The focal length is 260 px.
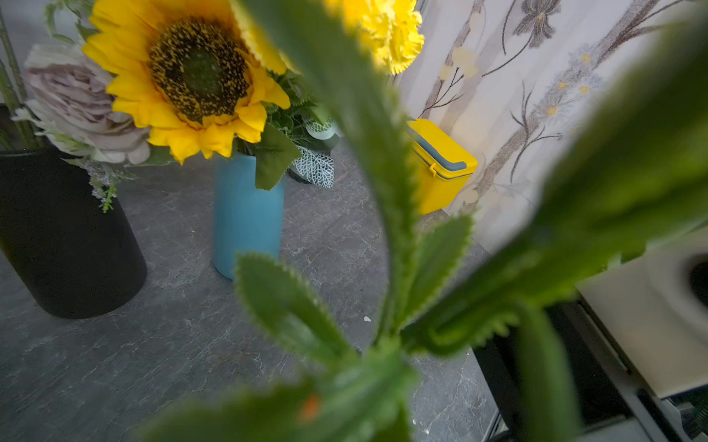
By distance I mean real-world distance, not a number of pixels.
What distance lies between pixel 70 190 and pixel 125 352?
0.184 m

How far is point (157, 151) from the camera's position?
17.3 cm

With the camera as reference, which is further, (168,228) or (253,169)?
(168,228)

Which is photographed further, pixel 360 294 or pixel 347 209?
pixel 347 209

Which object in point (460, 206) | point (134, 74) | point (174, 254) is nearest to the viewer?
point (134, 74)

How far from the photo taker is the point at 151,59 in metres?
0.136

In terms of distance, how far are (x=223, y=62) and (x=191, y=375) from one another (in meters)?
0.320

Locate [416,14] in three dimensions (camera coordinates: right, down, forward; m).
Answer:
(0.044, -0.134, 0.174)

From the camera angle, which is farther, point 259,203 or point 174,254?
point 174,254

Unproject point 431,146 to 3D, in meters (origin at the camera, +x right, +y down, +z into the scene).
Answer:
(0.190, -0.170, 0.616)

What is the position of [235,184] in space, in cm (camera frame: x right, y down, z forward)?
(-13.0, -3.8, 28.6)

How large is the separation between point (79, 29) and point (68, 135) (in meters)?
0.052

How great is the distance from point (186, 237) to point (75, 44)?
0.322 metres

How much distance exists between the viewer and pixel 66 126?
0.143 meters

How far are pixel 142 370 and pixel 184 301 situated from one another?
8.2 centimetres

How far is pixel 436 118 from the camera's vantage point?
74.8 cm

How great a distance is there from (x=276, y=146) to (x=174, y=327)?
27.4 cm

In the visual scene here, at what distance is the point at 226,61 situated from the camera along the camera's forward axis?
0.149 metres

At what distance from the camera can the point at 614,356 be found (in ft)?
0.348

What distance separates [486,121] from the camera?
25.89 inches

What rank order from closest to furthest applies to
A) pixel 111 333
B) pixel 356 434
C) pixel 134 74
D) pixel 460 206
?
pixel 356 434
pixel 134 74
pixel 111 333
pixel 460 206

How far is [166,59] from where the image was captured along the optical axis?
0.454 ft

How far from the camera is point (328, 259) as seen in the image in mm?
484
